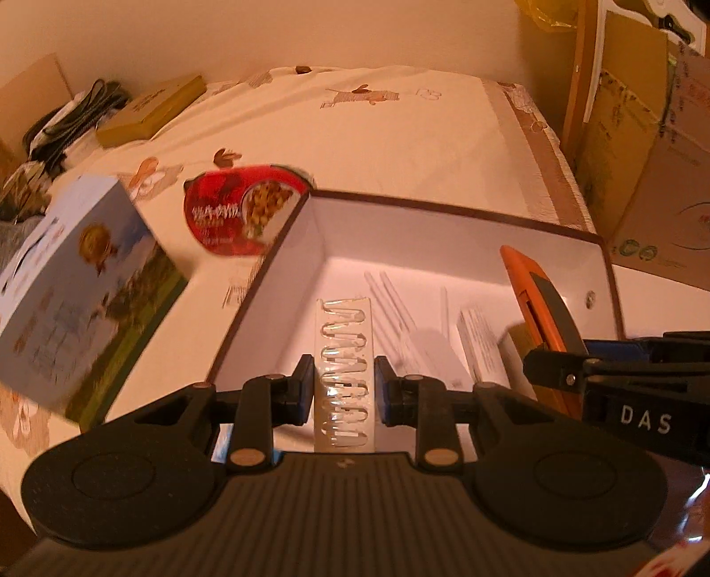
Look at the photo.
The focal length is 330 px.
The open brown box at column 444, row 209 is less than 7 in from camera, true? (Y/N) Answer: N
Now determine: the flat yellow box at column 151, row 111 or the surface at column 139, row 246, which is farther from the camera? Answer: The flat yellow box at column 151, row 111
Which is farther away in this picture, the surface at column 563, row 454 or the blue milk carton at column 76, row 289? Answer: The blue milk carton at column 76, row 289
